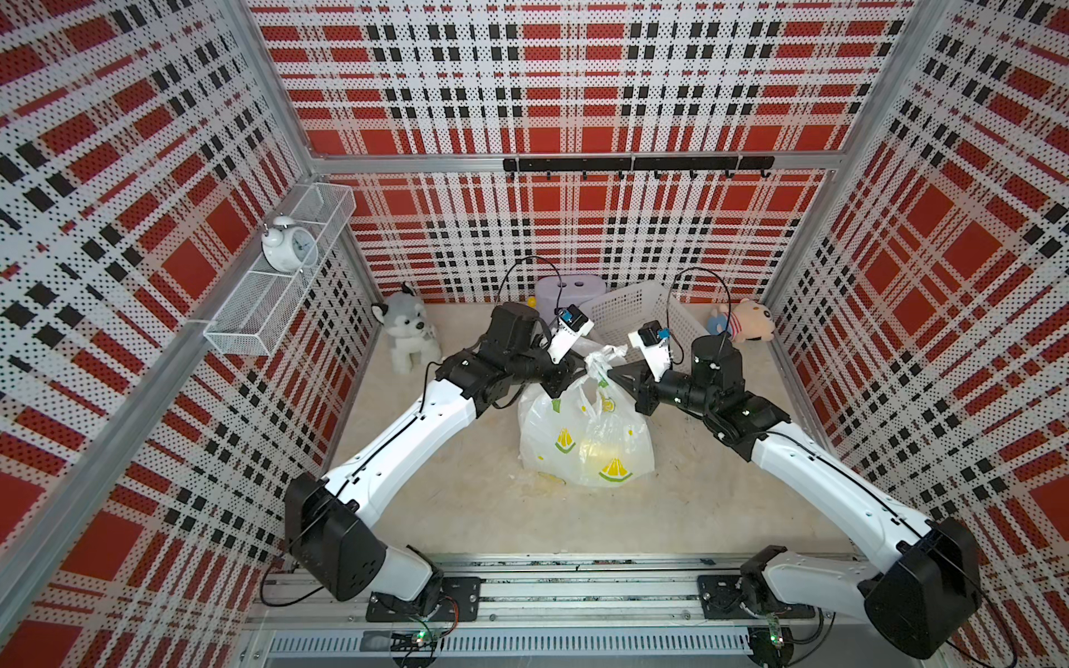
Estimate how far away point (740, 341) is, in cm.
108.9
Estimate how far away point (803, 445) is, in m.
0.51
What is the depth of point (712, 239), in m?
1.11
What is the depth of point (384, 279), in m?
1.19
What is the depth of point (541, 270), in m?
1.20
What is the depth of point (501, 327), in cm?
56.8
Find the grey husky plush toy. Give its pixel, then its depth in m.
(414, 339), 1.014 m
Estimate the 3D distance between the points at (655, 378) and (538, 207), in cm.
58.9
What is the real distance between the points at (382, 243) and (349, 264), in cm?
10.7
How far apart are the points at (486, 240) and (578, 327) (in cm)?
57.9
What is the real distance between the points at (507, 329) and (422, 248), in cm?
68.5
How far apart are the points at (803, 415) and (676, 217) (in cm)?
59.8
